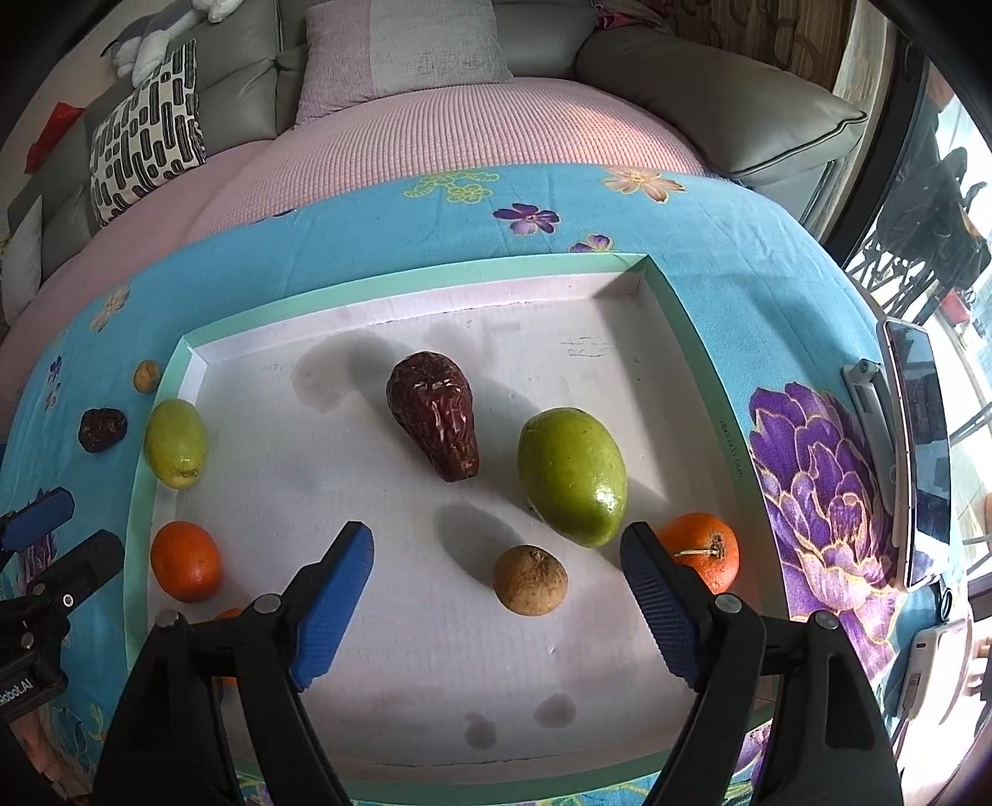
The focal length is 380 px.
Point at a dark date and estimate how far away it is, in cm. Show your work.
Location: (436, 423)
Edges: (401, 360), (479, 458)
Apparent size = √((479 − 401)² + (458 − 360)²) = 125 px
Physical size ≈ 5.0 cm
Depth = focal length × physical size ÷ apparent size = 380 × 5.0 ÷ 125 = 15.2 cm
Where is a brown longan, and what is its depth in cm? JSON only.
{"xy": [531, 580], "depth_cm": 11.8}
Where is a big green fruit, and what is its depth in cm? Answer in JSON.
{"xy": [574, 474], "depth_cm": 12.3}
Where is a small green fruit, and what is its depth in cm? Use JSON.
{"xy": [176, 442], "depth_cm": 13.7}
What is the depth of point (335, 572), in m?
0.08
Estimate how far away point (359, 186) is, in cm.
31.9
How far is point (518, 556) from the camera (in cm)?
12.4
